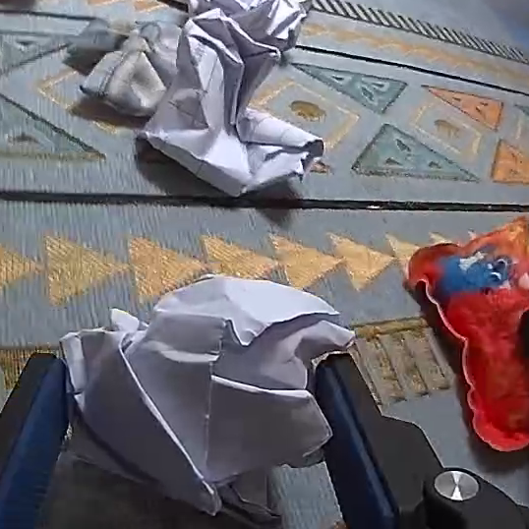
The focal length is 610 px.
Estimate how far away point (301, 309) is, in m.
0.112
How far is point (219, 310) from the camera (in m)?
0.109
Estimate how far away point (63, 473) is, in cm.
13.4
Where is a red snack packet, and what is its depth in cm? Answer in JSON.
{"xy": [485, 281], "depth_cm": 19.5}
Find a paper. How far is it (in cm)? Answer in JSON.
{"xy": [195, 400], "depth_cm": 10.2}
